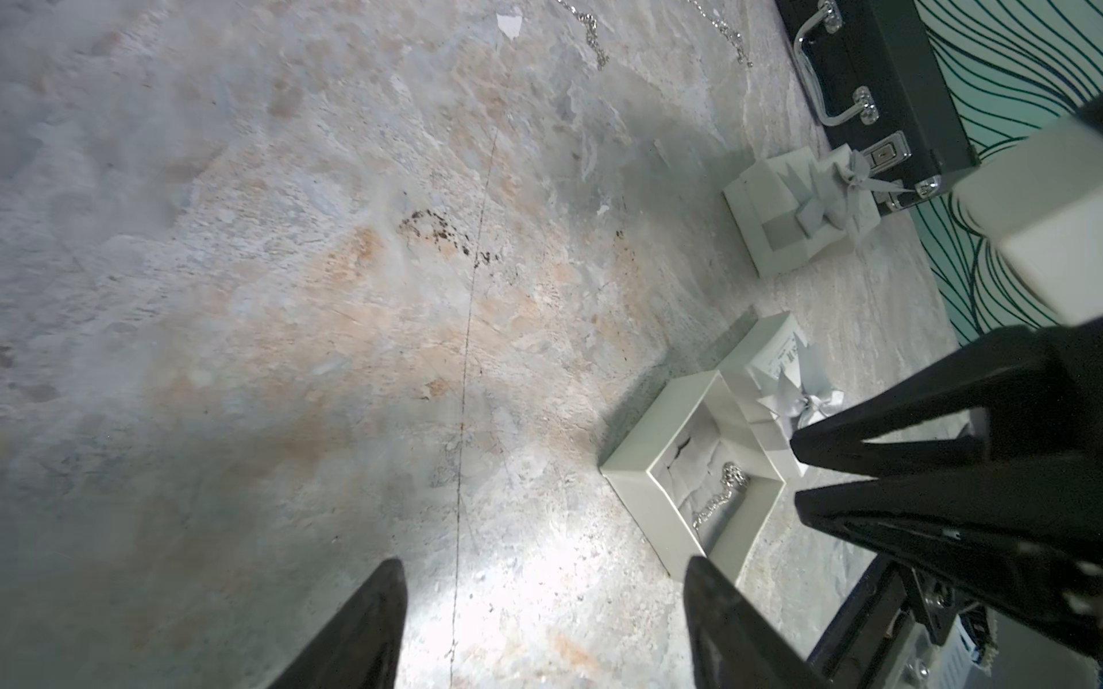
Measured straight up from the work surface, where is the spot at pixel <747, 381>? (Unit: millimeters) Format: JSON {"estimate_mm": 20}
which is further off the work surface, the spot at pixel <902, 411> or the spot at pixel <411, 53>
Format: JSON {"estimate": "spot at pixel <902, 411>"}
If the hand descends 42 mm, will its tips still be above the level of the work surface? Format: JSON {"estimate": true}
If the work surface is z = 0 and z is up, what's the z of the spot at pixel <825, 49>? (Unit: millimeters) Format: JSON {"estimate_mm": 25}
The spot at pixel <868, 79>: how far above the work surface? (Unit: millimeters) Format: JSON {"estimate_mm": 45}
